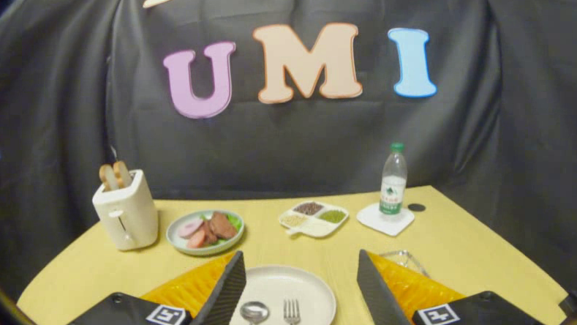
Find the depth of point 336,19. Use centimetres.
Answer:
Roughly 67.6 cm.
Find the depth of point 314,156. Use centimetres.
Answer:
Roughly 81.8 cm.
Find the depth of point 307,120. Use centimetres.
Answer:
Roughly 78.5 cm.
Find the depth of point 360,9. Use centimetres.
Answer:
Roughly 65.4 cm.
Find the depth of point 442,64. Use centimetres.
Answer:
Roughly 68.1 cm.
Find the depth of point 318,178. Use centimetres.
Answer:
Roughly 83.9 cm.
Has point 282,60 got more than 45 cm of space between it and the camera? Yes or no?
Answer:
Yes.
